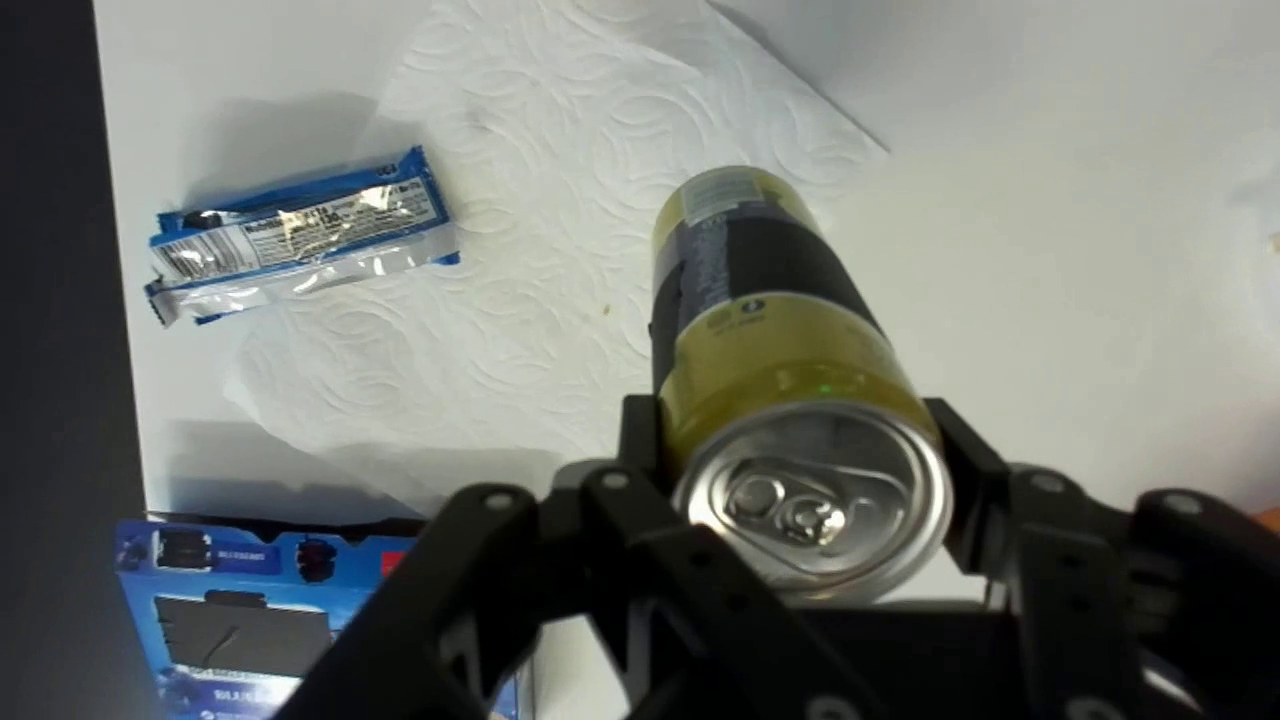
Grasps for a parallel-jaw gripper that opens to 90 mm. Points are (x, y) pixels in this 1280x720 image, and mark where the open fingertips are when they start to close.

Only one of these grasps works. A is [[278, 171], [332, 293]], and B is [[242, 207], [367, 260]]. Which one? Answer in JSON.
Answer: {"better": "A", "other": "too_narrow"}

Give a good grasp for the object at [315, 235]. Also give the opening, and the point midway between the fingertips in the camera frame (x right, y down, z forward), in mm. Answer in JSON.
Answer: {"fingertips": [[274, 161], [338, 301]], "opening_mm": 64, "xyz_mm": [-145, -55, 317]}

